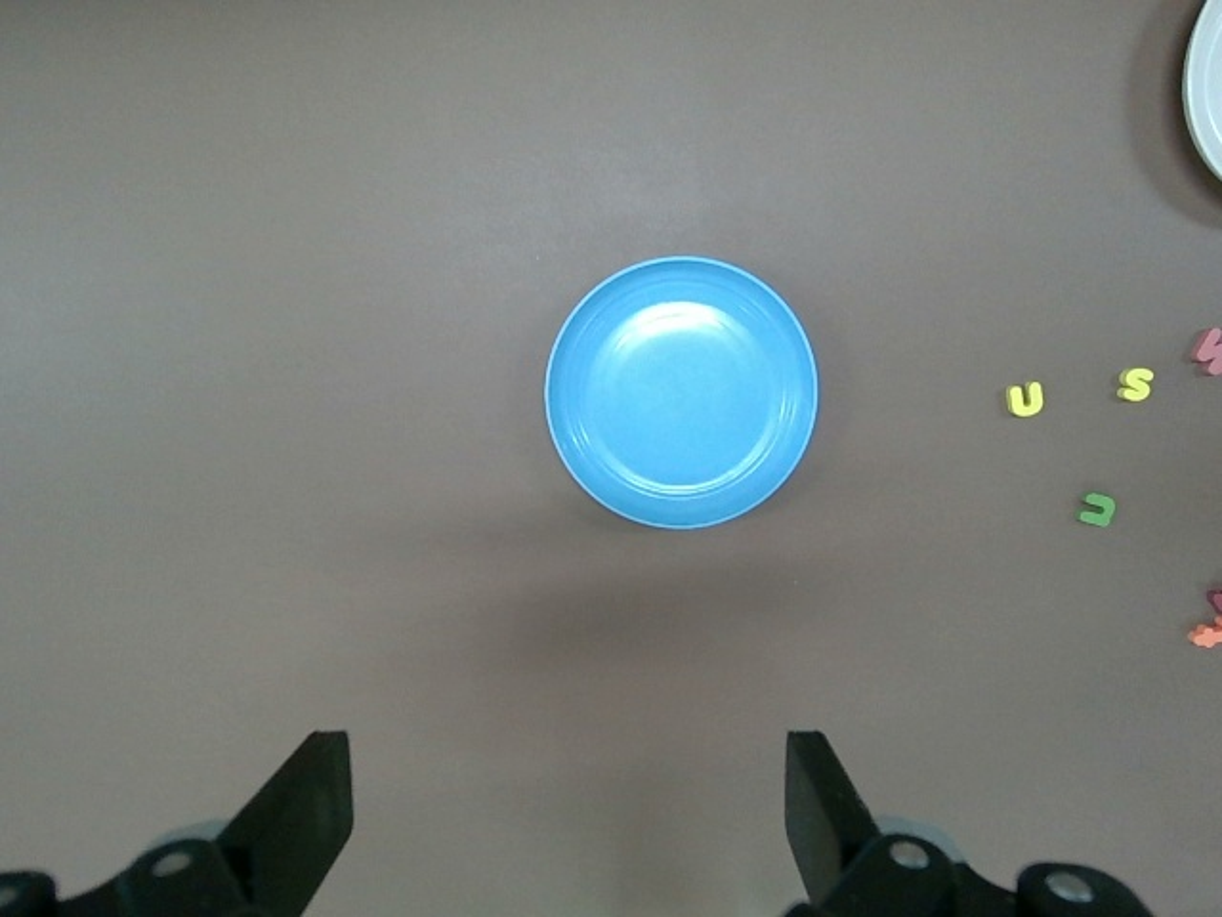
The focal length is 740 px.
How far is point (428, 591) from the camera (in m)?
0.592
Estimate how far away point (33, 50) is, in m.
0.526
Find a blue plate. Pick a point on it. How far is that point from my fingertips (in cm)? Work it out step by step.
Where the fingertips would meet: pixel (570, 746), depth ≈ 16.4 cm
Blue plate: pixel (682, 390), depth ≈ 55.4 cm
Forward = object depth - fingertip depth = 55.4 - 16.4 = 39.0 cm
Right of the fingertips ≈ 5.9 cm
Down from the fingertips ≈ -11.9 cm
Distance = √(forward² + right² + down²) = √(39.0² + 5.9² + (-11.9)²) = 41.2 cm
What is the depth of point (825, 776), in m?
0.128
